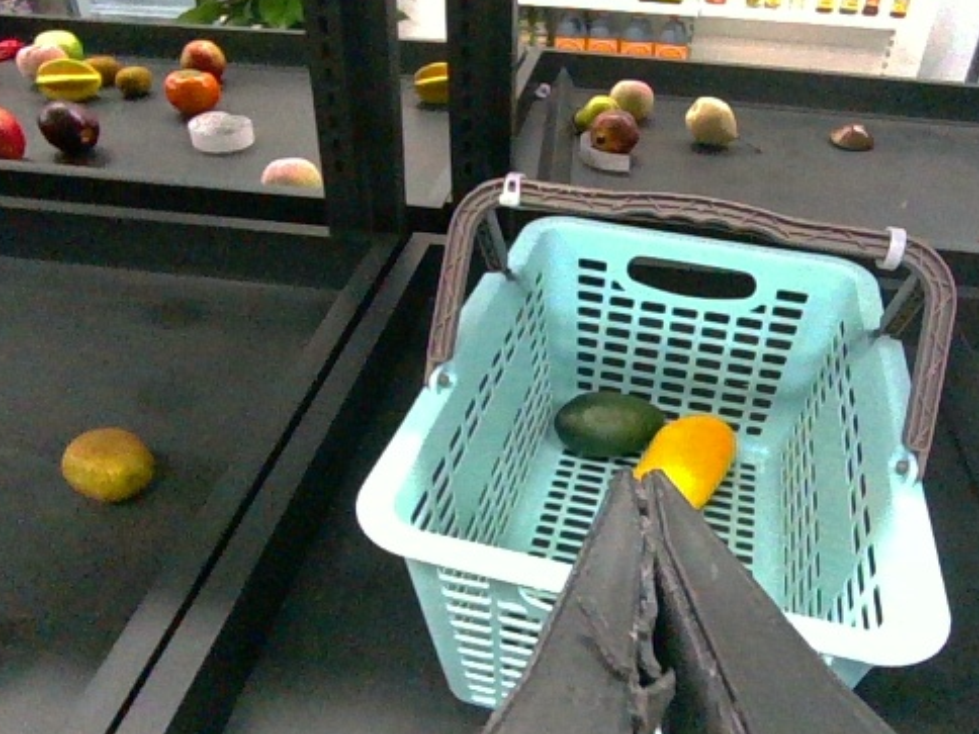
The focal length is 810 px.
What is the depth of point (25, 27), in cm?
172.7
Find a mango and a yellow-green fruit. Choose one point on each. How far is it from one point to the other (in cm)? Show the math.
Mango: pixel (686, 453), depth ≈ 67.1 cm
Yellow-green fruit: pixel (112, 466), depth ≈ 66.0 cm
Gap across the image ≈ 47.4 cm
Depth gap = 67.1 - 66.0 = 1.1 cm
Distance = √(gap across the image² + depth gap²) = √(47.4² + 1.1²) = 47.4 cm
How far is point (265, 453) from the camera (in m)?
0.628
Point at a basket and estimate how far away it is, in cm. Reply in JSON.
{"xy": [854, 595], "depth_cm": 45.9}
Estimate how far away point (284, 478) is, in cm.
61.2
